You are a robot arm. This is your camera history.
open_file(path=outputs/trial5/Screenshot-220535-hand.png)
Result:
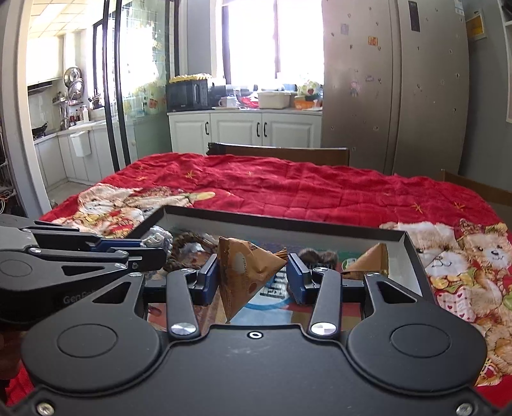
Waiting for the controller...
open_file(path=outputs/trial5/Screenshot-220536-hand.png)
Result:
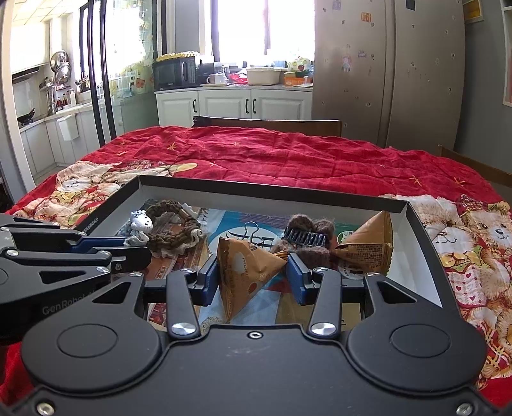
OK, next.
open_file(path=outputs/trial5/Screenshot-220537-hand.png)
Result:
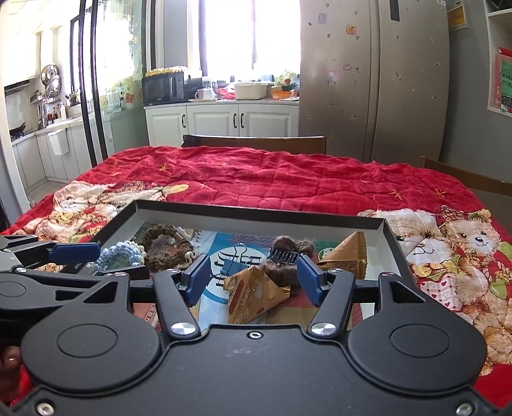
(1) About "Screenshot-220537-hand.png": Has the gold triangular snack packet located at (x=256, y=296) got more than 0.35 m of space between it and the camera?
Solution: No
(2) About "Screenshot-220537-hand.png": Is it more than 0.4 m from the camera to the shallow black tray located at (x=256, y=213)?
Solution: No
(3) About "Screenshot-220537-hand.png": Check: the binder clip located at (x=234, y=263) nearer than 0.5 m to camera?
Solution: Yes
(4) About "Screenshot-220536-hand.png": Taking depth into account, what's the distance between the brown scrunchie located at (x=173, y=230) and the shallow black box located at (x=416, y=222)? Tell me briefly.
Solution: About 0.23 m, straight-line.
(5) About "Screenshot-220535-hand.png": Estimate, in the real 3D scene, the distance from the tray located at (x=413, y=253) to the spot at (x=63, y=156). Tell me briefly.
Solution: The distance is about 3.96 m.
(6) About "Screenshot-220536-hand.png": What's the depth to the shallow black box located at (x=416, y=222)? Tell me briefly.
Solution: The shallow black box located at (x=416, y=222) sits about 0.19 m away.
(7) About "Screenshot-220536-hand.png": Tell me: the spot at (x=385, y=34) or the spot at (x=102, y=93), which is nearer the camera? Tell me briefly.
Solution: Closer: the spot at (x=385, y=34)
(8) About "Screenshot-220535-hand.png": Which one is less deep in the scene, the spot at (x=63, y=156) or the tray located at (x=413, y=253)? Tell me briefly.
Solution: The tray located at (x=413, y=253) is closest.
